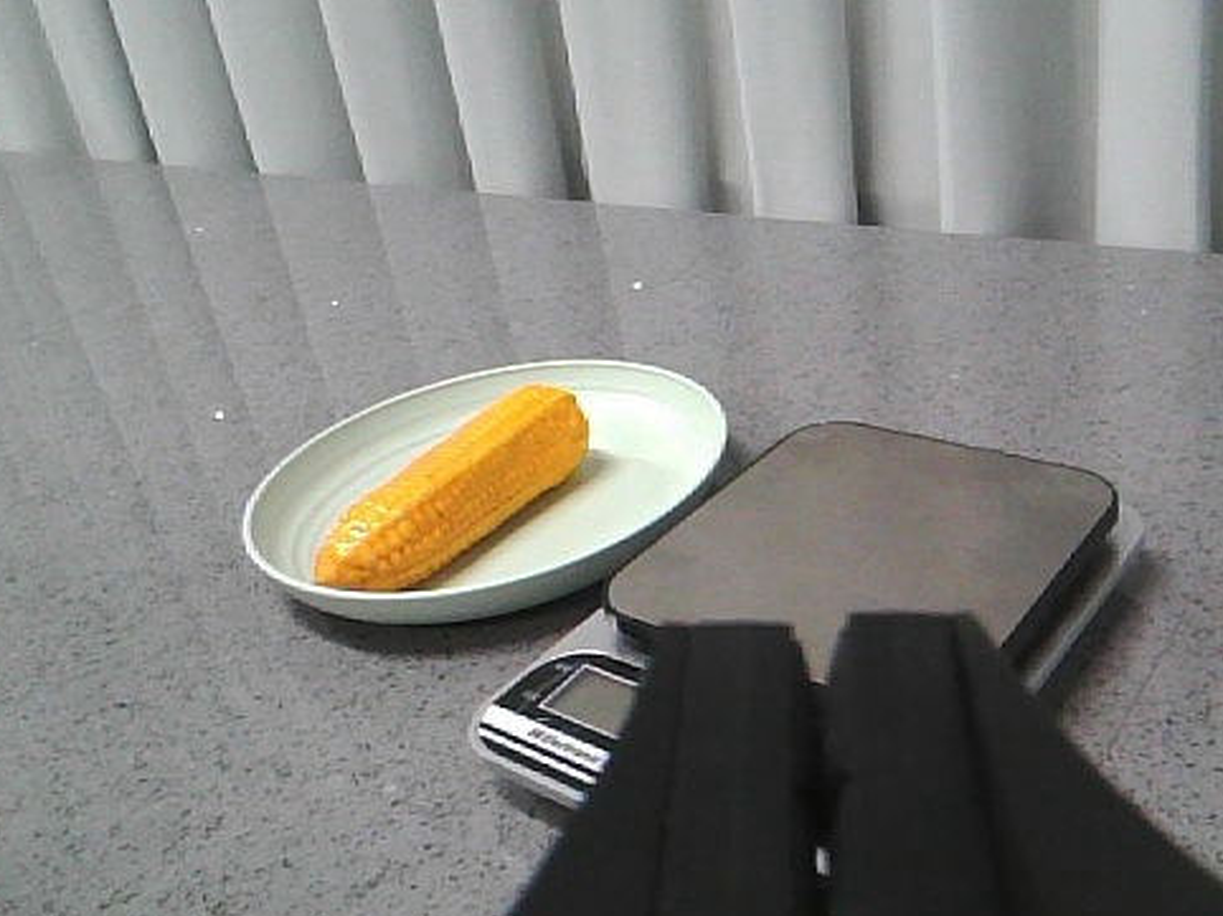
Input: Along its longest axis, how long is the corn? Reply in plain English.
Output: It measures roughly 12.9 centimeters.
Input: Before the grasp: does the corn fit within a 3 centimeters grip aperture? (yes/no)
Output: no
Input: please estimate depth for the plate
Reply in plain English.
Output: It's roughly 57.6 centimeters from the lens.
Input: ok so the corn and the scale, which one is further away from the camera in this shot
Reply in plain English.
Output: The corn.
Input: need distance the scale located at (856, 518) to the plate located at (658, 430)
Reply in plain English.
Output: Estimated: 16.0 centimeters.
